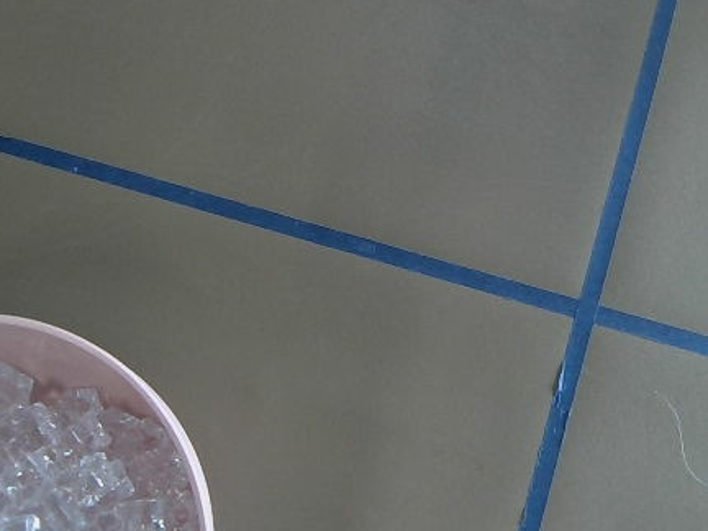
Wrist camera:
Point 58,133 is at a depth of 42.7 centimeters.
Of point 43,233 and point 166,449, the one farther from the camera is point 43,233.
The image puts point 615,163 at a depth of 40.7 centimeters.
